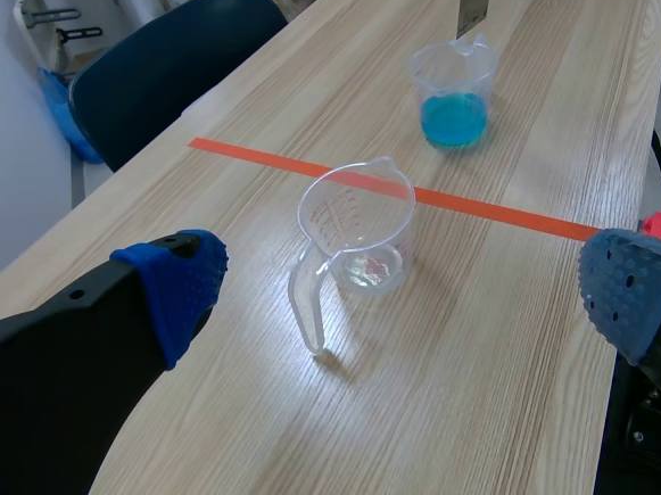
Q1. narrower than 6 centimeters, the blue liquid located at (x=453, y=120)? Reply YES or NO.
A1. NO

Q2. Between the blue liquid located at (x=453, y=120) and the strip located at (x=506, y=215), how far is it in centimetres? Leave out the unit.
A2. 12.4

